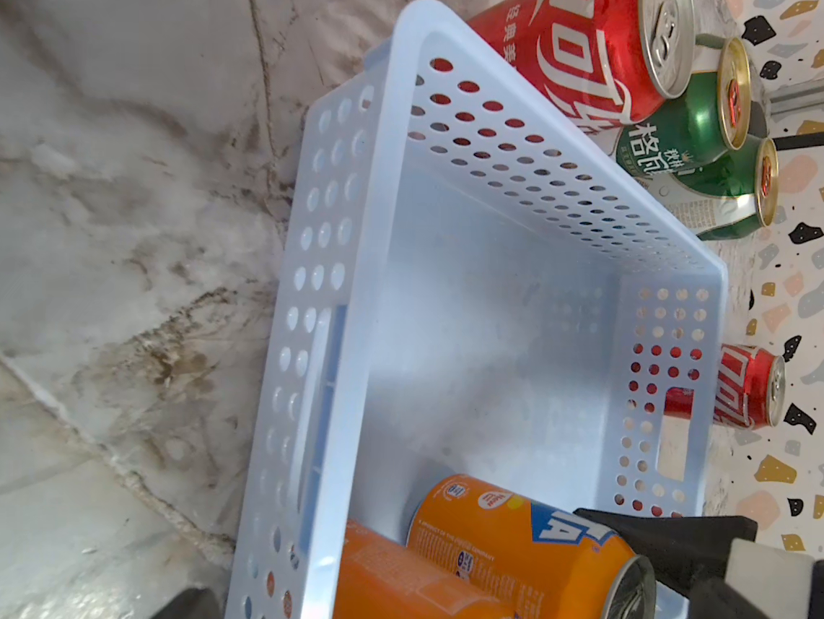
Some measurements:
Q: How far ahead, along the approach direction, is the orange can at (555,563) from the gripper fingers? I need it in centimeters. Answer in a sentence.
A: Looking down the gripper's axis, the fingertips are behind the orange can at (555,563) by 8 centimeters.
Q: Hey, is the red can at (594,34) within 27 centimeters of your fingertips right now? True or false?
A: true
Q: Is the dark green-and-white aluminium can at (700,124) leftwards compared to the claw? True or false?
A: false
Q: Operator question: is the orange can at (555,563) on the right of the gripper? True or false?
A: true
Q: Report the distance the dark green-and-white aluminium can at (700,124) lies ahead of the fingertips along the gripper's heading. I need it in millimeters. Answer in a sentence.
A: The along-axis distance from the fingertips to the dark green-and-white aluminium can at (700,124) works out to 207 millimeters.
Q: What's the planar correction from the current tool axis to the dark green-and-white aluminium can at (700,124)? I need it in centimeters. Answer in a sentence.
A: The in-plane displacement from the gripper axis to the dark green-and-white aluminium can at (700,124) amounts to 13 centimeters to the right and 7 centimeters up.
